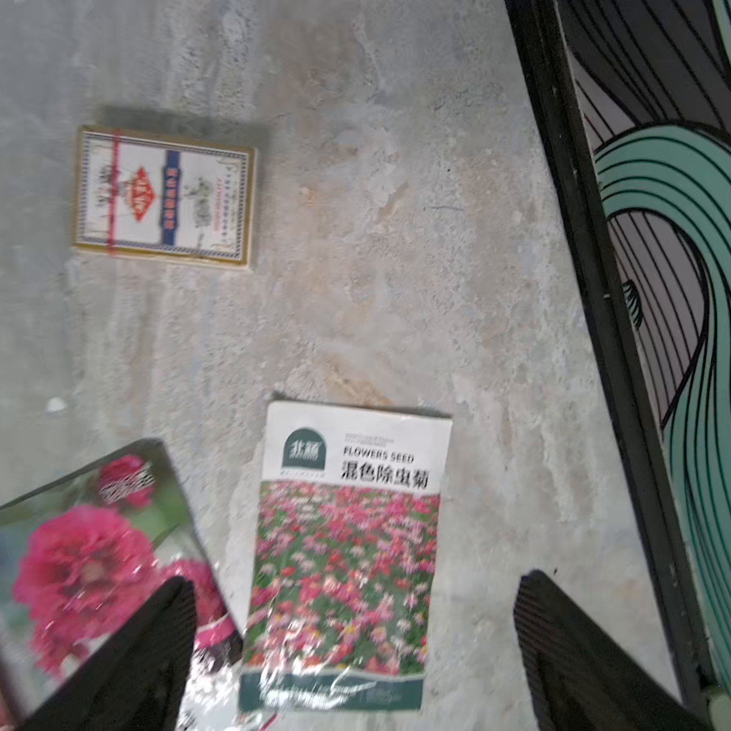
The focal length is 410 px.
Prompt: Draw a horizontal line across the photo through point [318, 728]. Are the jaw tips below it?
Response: nope

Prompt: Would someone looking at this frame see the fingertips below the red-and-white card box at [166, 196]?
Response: yep

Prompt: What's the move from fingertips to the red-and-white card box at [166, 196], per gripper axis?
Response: 3.7 inches left; 2.5 inches up; 6.6 inches forward

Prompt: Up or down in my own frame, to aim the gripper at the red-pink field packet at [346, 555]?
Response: down

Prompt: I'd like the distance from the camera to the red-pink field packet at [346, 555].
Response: 10.0 inches

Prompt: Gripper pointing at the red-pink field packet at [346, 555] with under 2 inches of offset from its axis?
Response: nope

